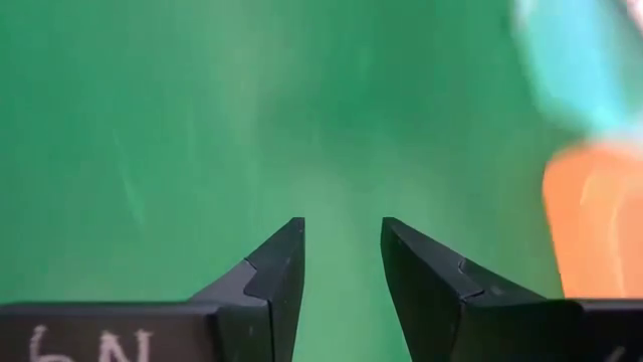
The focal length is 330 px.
Distance of the spot at pixel (401, 216) from the lens?

233 millimeters

Depth estimate for the spot at pixel (434, 340), please.

72 millimeters

distance from the spot at pixel (434, 340) to the spot at pixel (433, 227)?

172 millimeters

Depth to the spot at pixel (404, 89), please.

208 millimeters

The spot at pixel (274, 70) and the spot at pixel (282, 344): which is further from the camera?

the spot at pixel (274, 70)

